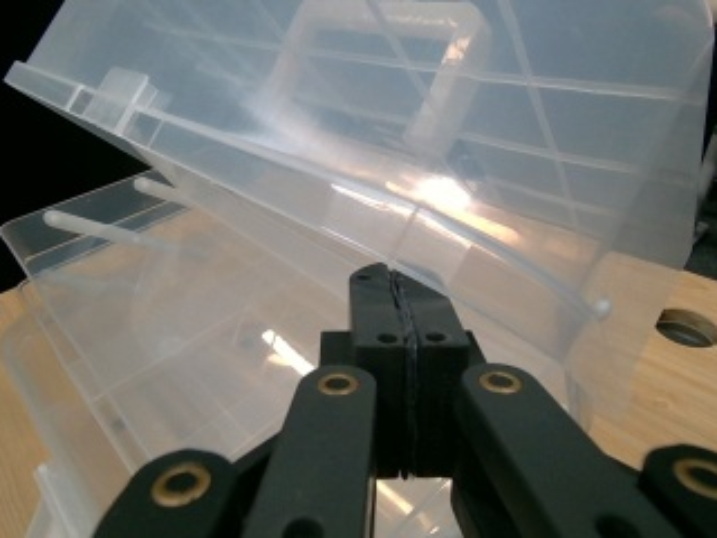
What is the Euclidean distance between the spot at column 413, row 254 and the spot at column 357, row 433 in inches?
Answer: 2
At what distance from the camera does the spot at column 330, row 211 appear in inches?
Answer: 5
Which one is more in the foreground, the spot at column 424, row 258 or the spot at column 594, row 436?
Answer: spot at column 424, row 258
